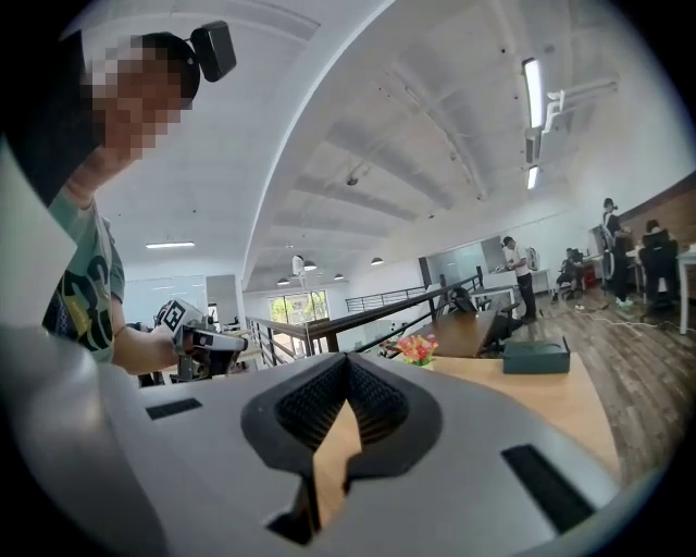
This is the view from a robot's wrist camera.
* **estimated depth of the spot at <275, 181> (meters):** 1.2
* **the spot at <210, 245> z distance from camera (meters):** 4.1
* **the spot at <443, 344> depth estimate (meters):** 0.9
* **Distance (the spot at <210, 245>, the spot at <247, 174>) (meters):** 3.0
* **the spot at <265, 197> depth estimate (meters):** 1.3
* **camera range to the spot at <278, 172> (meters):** 1.1
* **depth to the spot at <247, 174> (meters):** 2.6
